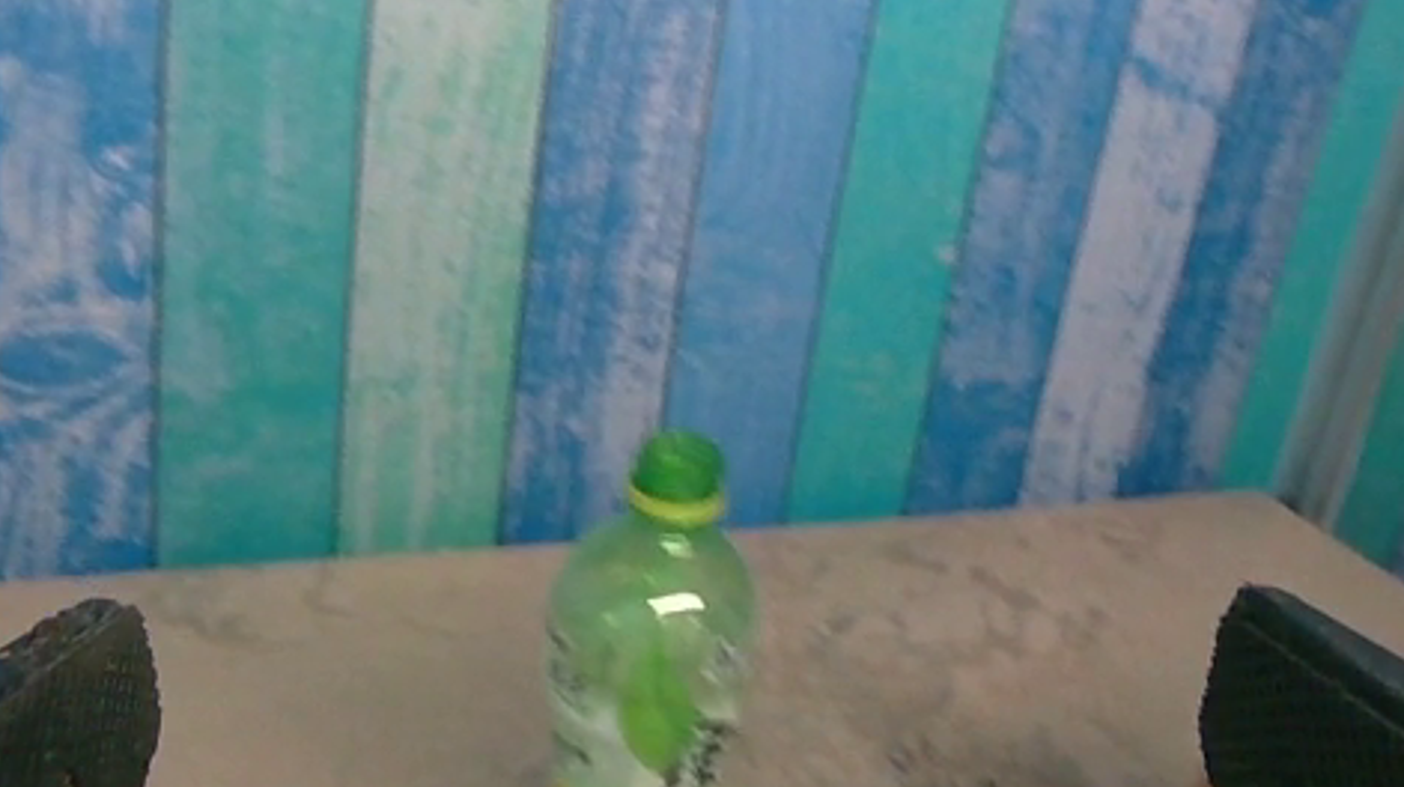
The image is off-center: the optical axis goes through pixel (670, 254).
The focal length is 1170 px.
how far is the green bottle from the camera along each axis (x right, y up, z backward)? give three numbers in millimeters.
[-5, -102, -341]
